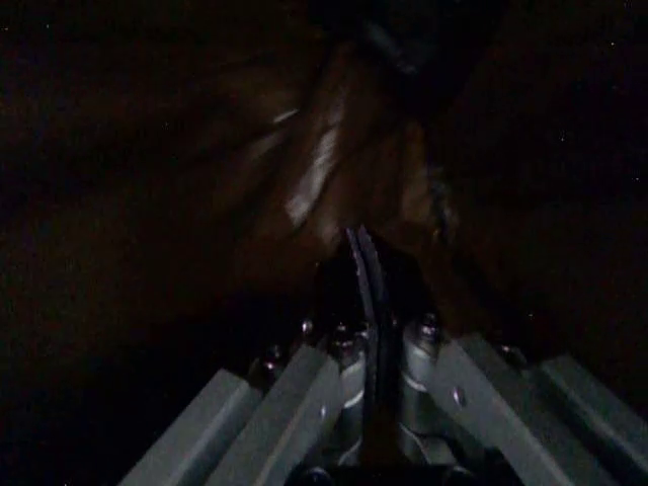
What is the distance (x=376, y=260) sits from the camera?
0.12 meters
